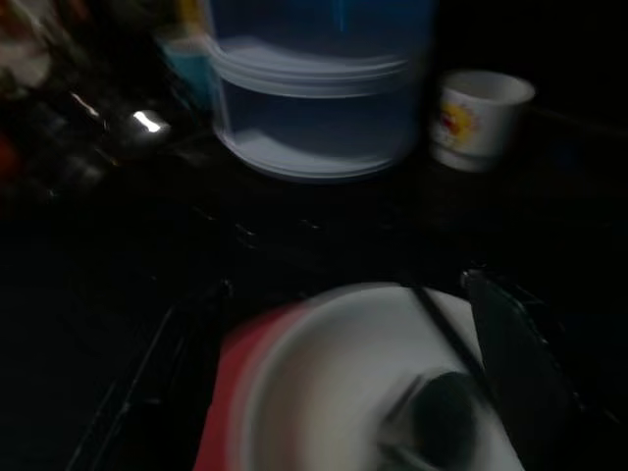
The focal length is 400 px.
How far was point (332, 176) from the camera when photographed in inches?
16.07

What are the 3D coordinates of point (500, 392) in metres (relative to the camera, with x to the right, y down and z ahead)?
(0.041, 0.036, 0.086)

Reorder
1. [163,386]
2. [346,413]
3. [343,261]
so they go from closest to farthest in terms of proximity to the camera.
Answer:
1. [163,386]
2. [346,413]
3. [343,261]

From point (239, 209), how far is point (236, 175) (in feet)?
0.214

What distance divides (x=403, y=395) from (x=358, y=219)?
19.1 centimetres

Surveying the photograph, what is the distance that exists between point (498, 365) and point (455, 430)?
139 millimetres

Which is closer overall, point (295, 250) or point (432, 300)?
point (432, 300)

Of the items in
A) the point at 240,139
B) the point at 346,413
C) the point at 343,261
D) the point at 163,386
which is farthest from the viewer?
the point at 240,139

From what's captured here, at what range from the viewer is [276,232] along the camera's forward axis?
35.7cm

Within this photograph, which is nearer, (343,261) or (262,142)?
(343,261)

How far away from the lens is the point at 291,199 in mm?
399

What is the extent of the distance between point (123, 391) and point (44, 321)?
0.851 ft

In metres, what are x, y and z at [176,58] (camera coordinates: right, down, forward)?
(-0.174, -0.214, 0.498)

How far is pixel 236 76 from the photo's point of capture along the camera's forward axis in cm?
37.2

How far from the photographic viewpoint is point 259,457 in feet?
0.571

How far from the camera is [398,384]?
213 millimetres

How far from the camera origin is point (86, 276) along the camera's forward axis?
307 mm

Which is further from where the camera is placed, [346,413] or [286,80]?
[286,80]

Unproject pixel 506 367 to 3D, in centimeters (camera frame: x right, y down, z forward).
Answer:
(4.1, 2.9, 8.3)

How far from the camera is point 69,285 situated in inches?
11.76

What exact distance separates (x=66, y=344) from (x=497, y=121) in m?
0.410

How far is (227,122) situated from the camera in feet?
1.413

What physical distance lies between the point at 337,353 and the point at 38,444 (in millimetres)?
162
